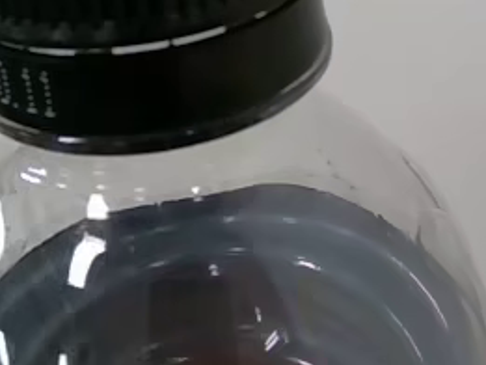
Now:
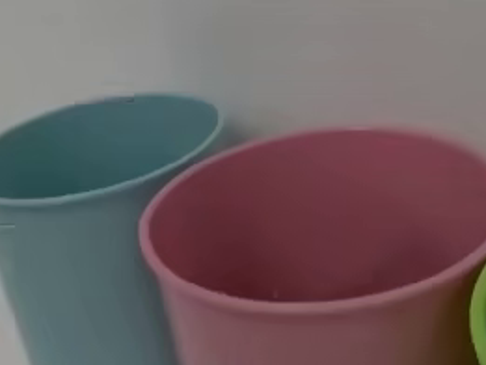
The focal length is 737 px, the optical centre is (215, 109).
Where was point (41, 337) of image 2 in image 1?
out of view
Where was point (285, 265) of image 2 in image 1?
out of view
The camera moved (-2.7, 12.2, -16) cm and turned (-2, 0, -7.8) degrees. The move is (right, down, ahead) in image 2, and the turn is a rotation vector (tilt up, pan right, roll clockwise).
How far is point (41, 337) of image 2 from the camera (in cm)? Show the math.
In image 1: out of view, so can't triangulate
Depth ≈ 43.1 cm
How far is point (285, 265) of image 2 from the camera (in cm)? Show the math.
In image 1: out of view, so can't triangulate
Depth ≈ 41.7 cm
